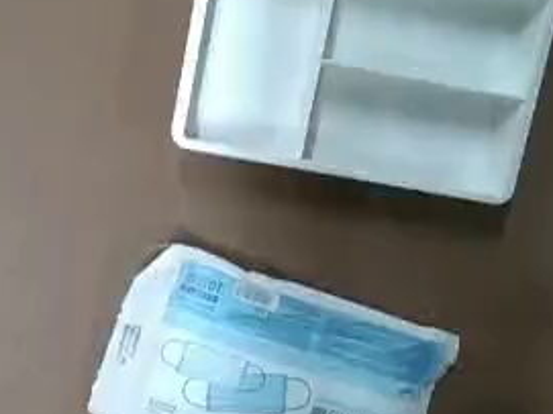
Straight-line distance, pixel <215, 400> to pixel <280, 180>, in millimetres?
Roughly 166 millimetres.
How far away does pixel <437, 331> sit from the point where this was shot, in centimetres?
Roughly 59.5 centimetres.
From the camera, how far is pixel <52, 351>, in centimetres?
Roughly 55.6 centimetres.
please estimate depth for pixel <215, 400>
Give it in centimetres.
Roughly 56.7 centimetres.
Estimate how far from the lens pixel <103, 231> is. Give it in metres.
Roughly 0.555 metres.
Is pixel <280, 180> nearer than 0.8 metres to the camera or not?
Yes.
